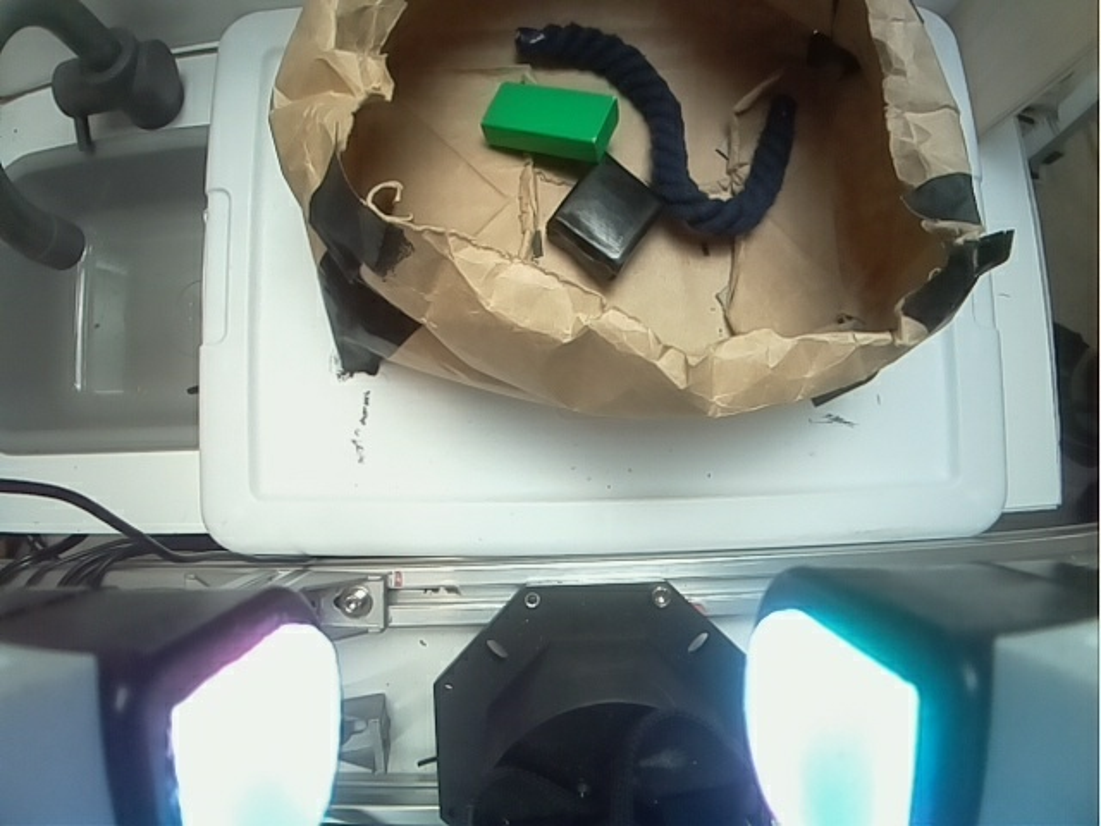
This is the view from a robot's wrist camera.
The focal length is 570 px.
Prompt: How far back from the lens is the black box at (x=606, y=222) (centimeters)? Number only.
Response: 27.0

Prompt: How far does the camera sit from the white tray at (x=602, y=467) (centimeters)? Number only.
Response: 28.4

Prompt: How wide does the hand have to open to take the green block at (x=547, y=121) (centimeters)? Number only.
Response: 3.3

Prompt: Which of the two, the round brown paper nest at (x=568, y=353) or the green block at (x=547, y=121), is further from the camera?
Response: green block

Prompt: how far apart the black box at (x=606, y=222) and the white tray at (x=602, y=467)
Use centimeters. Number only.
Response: 11.9

